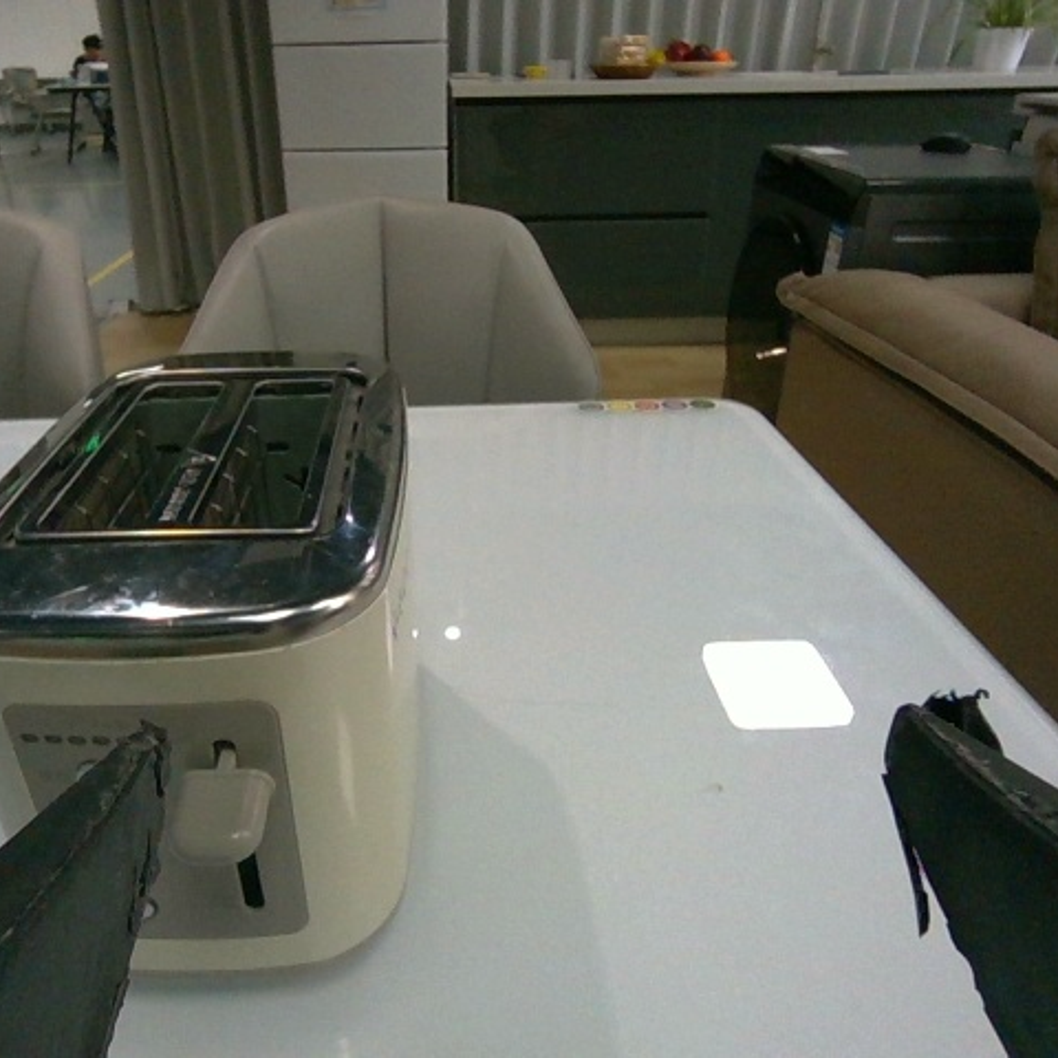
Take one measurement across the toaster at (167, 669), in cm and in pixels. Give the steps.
Actual size ≈ 27.2 cm
Endpoints: (158, 362), (177, 970)
Apparent size = √((177 − 158)² + (970 − 362)²) = 608 px
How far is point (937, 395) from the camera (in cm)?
121.5
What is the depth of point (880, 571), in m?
0.608
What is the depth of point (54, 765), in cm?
27.2
